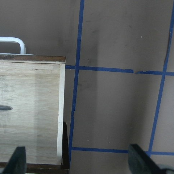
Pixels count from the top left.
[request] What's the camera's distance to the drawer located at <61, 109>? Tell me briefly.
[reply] Its depth is about 310 millimetres.
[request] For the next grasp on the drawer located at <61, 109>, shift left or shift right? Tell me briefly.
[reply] Left!
